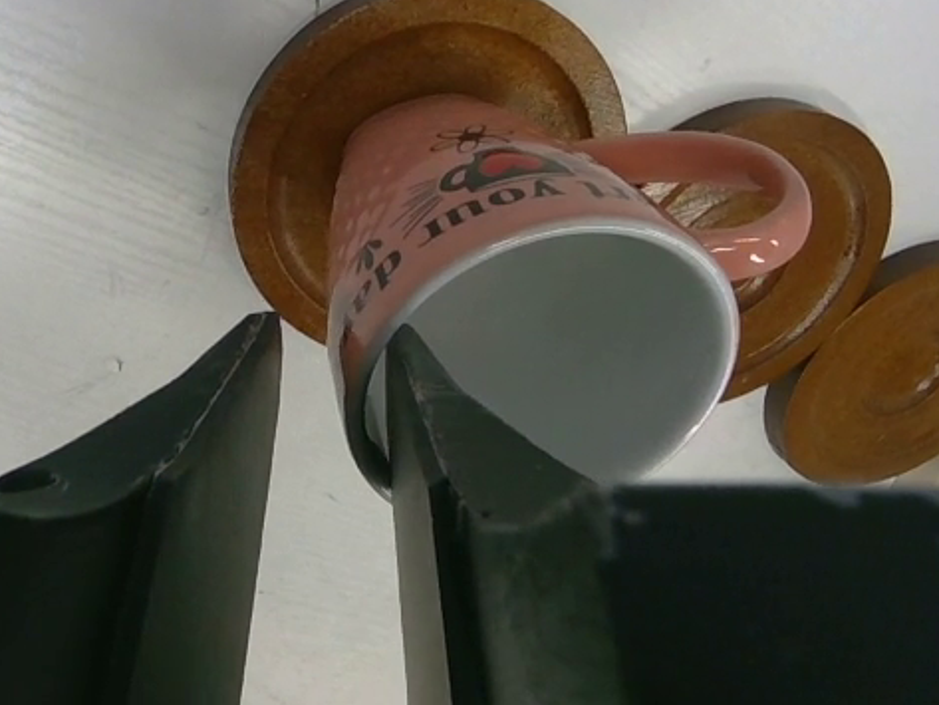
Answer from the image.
### On which side, left or right, of the fingers is the pink ceramic cup?
Right

### What's the distance to the brown saucer located at <409, 38> from the camera position in inches? Round it.
7 in

### Is the pointing axis of your fingers within 2 in of the brown saucer located at <409, 38>?
Yes

### The pink ceramic cup is how far from the camera in inches? Round it.
6 in

